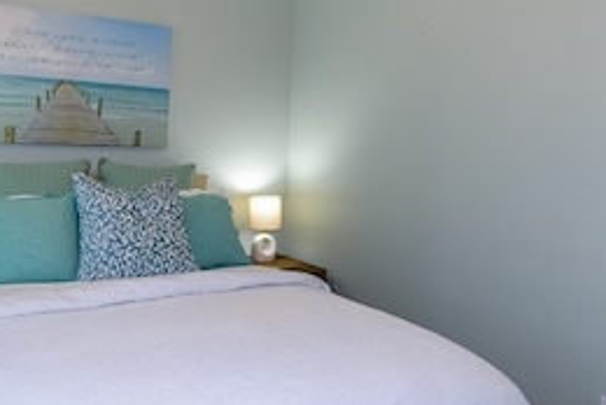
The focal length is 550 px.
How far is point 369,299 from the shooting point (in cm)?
308

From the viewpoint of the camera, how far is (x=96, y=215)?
2.02 m

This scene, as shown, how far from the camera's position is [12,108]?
2.49 m

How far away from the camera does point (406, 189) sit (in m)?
2.88

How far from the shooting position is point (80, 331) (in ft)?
4.61

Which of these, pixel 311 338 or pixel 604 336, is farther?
pixel 604 336

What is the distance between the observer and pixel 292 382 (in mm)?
1256

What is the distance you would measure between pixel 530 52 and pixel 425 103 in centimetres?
52

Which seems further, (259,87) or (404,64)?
(259,87)

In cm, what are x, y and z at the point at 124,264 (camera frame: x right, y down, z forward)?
(-70, 23, 199)

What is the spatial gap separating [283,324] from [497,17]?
1.65 metres

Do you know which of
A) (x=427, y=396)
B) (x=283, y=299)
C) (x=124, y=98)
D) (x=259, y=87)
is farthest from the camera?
(x=259, y=87)

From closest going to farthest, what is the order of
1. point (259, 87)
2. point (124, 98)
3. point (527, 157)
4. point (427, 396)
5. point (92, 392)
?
point (92, 392)
point (427, 396)
point (527, 157)
point (124, 98)
point (259, 87)

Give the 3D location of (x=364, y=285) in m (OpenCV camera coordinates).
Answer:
(0.28, 0.44, 3.11)

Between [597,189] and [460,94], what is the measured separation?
2.27 ft

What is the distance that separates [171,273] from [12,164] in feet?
3.37

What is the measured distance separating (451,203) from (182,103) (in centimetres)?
152

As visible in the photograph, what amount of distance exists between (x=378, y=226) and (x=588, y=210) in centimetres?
102

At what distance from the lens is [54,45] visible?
257 centimetres

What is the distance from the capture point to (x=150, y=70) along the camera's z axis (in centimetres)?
291

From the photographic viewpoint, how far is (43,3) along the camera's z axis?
2530mm

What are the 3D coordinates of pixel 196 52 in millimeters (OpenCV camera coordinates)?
(-656, -889, 3111)

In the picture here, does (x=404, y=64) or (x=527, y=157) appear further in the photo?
(x=404, y=64)
